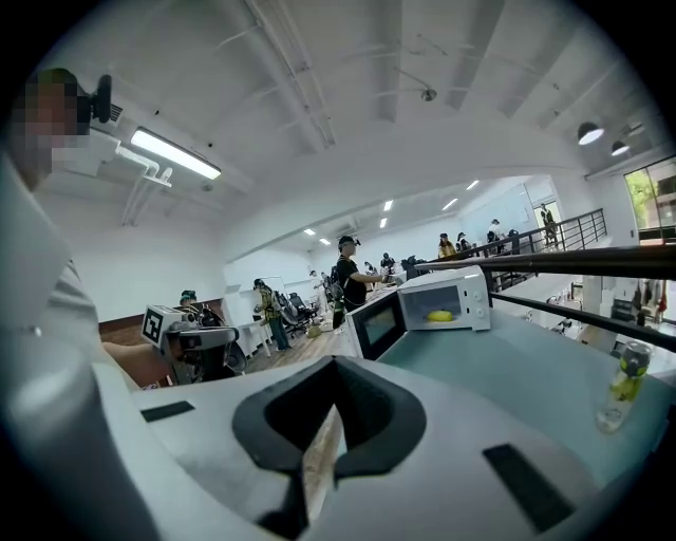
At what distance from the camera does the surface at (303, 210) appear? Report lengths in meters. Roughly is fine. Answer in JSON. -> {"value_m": 2.63}
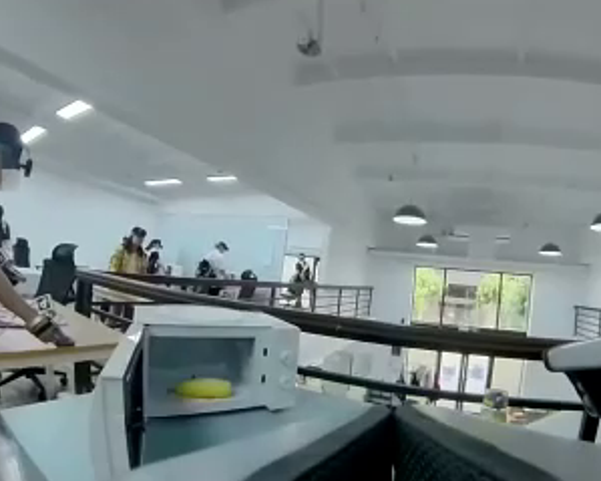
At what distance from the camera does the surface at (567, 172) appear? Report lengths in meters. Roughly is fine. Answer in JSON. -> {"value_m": 3.85}
